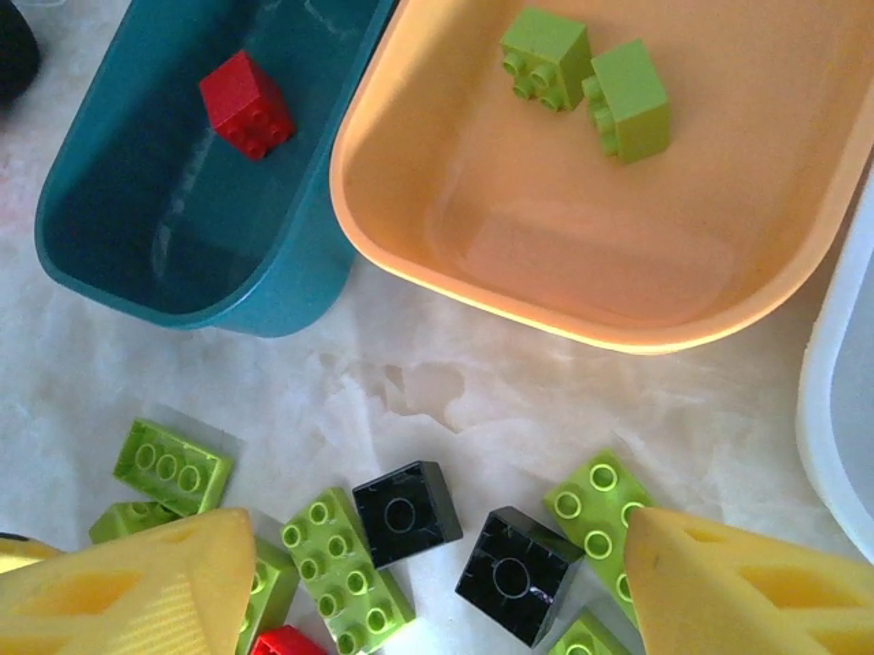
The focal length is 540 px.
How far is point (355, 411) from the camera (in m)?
0.246
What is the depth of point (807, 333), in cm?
18.7
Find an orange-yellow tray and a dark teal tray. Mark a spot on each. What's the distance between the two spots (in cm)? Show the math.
Orange-yellow tray: at (546, 232), depth ≈ 22.9 cm
Dark teal tray: at (137, 232), depth ≈ 30.6 cm
Gap across the image ≈ 21.9 cm
Depth gap = 30.6 − 22.9 = 7.7 cm
Distance = √(gap across the image² + depth gap²) = √(21.9² + 7.7²) = 23.2 cm
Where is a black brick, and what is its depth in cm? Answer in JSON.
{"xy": [518, 573], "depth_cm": 18.0}
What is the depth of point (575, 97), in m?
0.233
